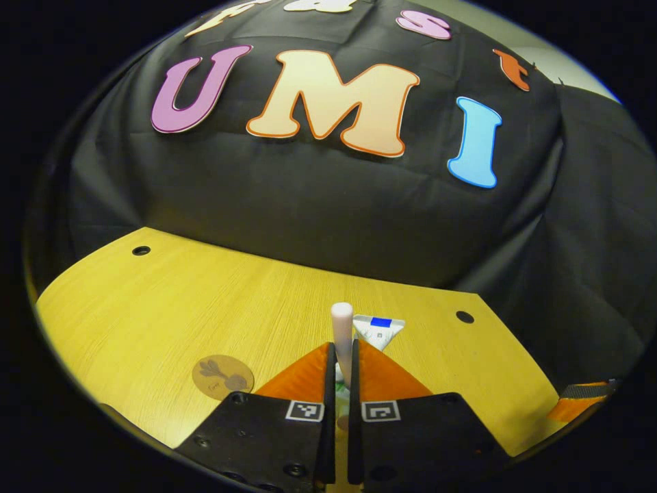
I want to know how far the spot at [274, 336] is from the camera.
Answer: Roughly 32.6 centimeters.
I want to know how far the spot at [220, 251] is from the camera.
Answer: Roughly 54.4 centimeters.
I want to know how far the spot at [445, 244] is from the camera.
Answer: Roughly 54.0 centimeters.
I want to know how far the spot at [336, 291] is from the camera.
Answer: Roughly 50.1 centimeters.
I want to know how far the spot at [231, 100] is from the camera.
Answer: Roughly 35.5 centimeters.
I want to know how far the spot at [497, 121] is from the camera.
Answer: Roughly 35.9 centimeters.
